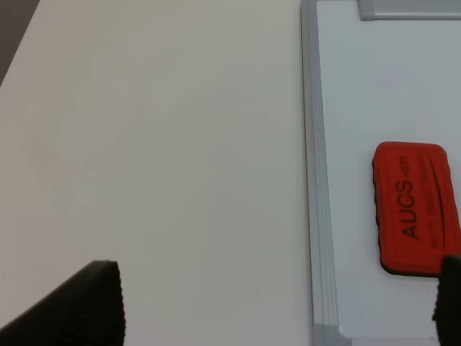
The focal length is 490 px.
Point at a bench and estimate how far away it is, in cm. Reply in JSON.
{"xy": [154, 134], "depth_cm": 44.9}
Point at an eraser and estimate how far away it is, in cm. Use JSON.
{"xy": [418, 210], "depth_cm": 37.0}
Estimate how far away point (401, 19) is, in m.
0.539
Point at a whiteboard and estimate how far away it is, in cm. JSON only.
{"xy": [359, 85], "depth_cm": 48.3}
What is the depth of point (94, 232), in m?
0.390
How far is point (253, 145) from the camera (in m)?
0.442
